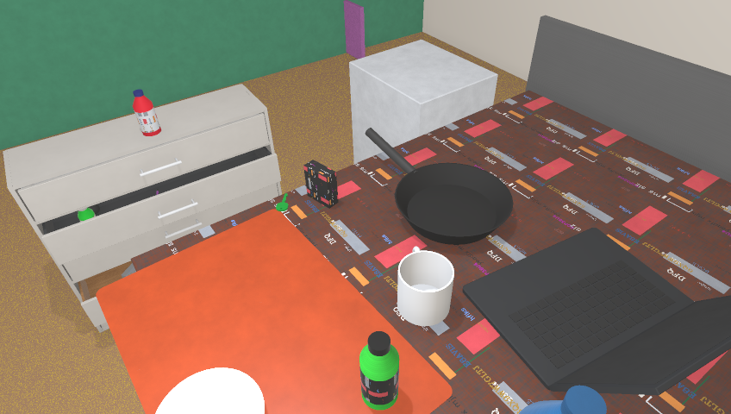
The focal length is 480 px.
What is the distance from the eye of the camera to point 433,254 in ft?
2.679

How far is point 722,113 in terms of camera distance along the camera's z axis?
1035mm

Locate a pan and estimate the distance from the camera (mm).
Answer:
[448, 198], 1052 mm

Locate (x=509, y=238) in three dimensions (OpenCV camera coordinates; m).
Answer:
(0.285, 0.062, 0.959)

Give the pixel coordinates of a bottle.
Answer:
[379,372]

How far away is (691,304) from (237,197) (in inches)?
60.46

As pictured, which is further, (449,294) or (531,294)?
(531,294)

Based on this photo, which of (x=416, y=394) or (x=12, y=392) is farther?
(x=12, y=392)

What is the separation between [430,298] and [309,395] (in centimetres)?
23.4

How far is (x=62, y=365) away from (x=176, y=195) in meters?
0.795

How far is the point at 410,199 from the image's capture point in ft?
3.456

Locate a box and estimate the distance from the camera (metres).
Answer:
(321, 184), 1.015 metres

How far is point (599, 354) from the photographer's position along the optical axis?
2.436 ft

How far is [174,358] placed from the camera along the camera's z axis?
0.770m

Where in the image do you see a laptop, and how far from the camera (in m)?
[600,318], 0.792 m

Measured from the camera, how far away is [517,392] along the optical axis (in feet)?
2.335

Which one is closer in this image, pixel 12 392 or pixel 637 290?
pixel 637 290

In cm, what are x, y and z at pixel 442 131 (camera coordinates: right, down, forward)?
(20.3, -19.9, 127.2)

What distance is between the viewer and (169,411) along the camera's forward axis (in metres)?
0.687

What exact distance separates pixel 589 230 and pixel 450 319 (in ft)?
1.176

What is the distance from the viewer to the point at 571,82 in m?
1.309
